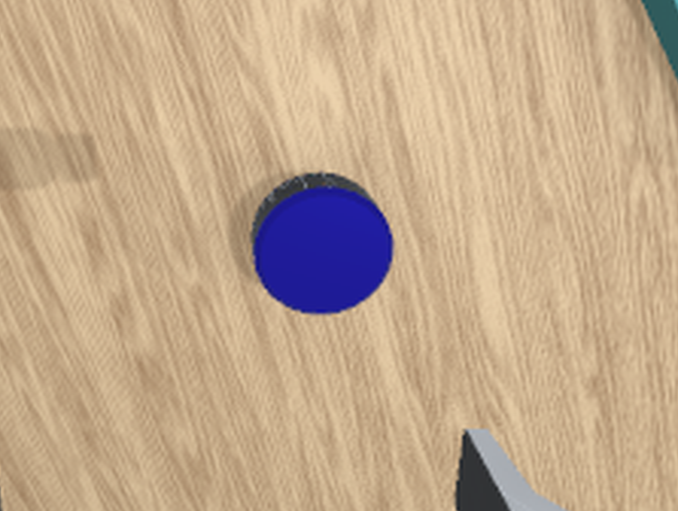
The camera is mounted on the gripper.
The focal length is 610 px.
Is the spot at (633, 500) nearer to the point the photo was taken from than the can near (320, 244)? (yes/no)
No
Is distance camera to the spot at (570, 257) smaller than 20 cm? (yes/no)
No
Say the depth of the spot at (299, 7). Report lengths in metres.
0.341 m
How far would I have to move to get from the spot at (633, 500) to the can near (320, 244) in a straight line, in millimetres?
347 mm
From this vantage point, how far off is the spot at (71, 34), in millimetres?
321 mm
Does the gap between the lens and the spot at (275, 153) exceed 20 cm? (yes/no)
Yes
